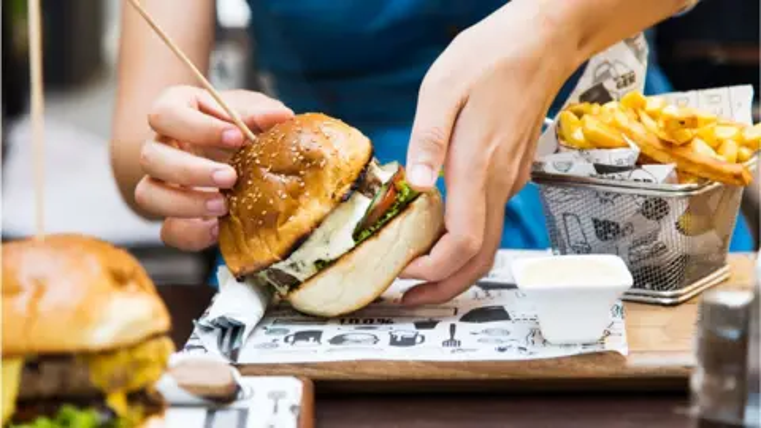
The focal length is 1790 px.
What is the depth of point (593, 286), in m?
0.985
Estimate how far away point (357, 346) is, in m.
1.013
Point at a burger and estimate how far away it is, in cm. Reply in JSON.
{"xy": [324, 216], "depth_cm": 102.4}
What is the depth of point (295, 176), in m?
1.037
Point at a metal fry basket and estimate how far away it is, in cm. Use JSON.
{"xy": [646, 230], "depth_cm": 110.8}
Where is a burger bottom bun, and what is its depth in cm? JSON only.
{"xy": [373, 262], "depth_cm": 103.1}
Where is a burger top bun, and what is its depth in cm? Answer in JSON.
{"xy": [287, 187], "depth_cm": 103.5}
